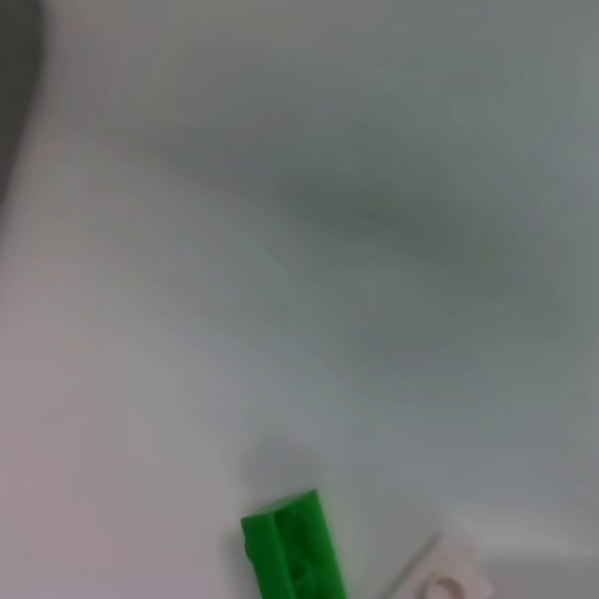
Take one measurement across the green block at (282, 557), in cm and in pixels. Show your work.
True size ≈ 1.7 cm
Edge pixels: (253, 567), (331, 543)
Apparent size = sqrt((331 - 253)^2 + (567 - 543)^2) = 82 px
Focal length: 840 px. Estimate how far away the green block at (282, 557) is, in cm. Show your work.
Depth = focal length * true size / apparent size = 840 * 1.7 / 82 = 17.4 cm
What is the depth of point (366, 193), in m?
0.198
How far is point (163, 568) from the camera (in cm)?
19.0
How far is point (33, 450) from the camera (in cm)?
19.3
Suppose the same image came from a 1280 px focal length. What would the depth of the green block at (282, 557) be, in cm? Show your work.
Depth = focal length * true size / apparent size = 1280 * 1.7 / 82 = 26.5 cm
